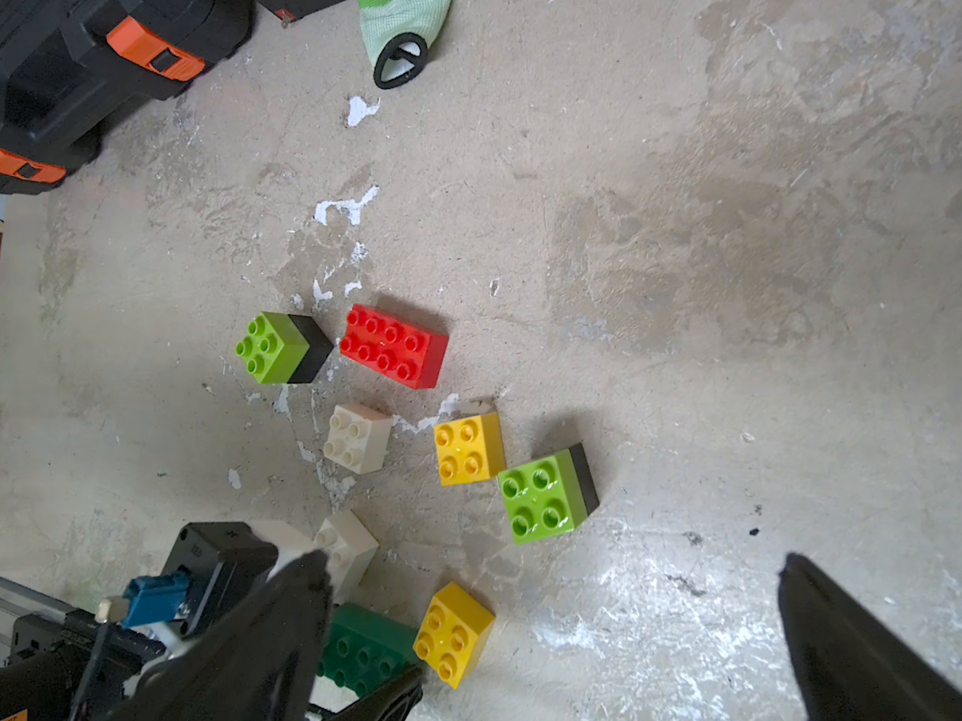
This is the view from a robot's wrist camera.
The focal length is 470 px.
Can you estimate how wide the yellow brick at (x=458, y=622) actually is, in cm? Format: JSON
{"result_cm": 3.5}
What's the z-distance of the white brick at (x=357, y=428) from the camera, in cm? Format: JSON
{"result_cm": 28.1}
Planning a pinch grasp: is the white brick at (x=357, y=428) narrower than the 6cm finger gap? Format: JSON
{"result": true}
